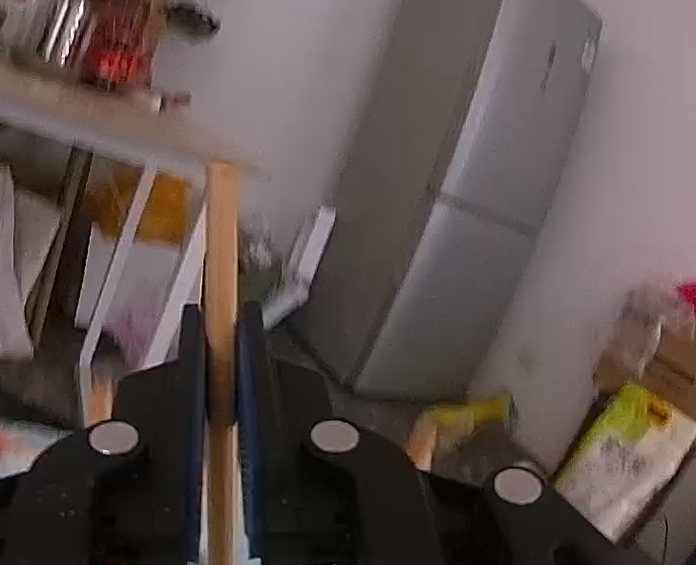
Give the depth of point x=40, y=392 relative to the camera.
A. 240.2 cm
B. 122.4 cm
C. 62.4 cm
B

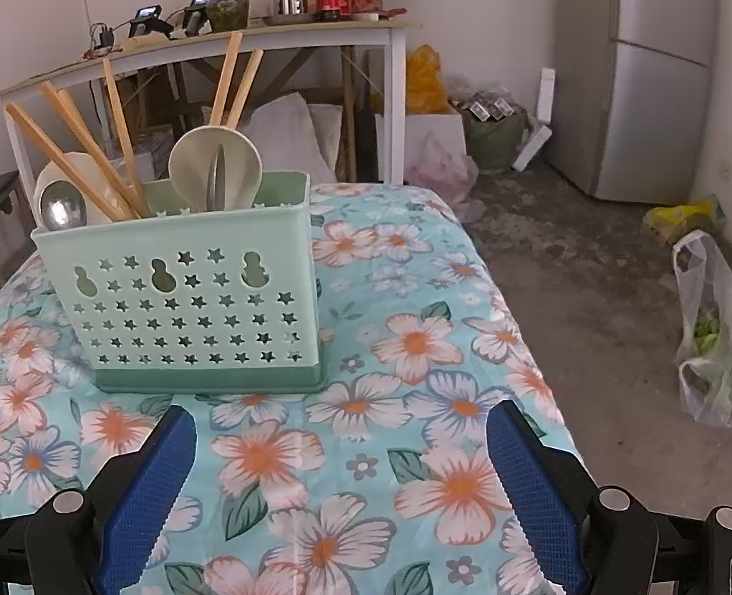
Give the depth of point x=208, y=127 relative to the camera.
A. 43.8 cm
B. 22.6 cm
B

